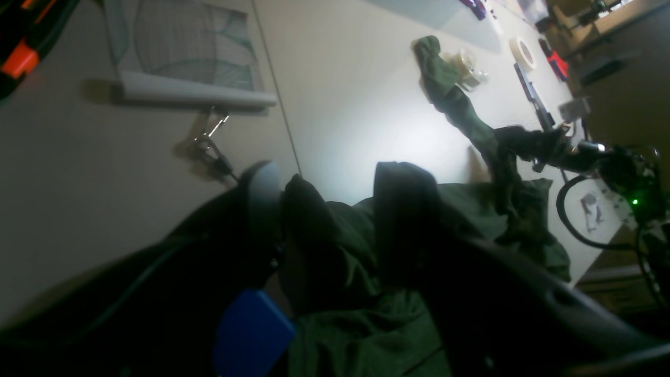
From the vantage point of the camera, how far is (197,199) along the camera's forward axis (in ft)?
0.744

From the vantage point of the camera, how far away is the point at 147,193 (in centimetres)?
20.8

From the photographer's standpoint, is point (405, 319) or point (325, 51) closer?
point (405, 319)

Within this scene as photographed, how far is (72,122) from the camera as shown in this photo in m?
0.195

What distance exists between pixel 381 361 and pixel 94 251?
0.228 m

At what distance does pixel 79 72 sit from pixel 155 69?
4.8cm

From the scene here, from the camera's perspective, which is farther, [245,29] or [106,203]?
[245,29]

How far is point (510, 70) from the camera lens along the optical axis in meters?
0.814

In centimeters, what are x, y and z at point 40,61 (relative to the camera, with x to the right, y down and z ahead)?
(-19.2, -8.3, 19.5)

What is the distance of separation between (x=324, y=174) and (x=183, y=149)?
13.1 cm

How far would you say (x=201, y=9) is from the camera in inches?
11.10

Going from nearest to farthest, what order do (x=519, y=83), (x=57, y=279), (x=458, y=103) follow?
(x=57, y=279), (x=458, y=103), (x=519, y=83)

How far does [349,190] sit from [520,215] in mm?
351

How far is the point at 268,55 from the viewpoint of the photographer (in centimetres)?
31.6

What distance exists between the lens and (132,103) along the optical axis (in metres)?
0.221

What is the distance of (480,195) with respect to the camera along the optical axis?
0.480 metres

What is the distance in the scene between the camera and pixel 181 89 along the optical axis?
0.235 meters

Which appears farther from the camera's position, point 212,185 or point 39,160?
point 212,185

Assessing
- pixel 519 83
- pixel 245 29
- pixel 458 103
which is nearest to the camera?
pixel 245 29

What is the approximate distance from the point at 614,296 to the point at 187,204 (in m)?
1.231

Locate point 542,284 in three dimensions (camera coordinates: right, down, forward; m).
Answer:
(0.041, 0.019, 0.059)

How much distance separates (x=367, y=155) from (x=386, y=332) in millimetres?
192

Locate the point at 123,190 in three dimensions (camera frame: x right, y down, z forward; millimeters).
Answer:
(-141, 2, 200)
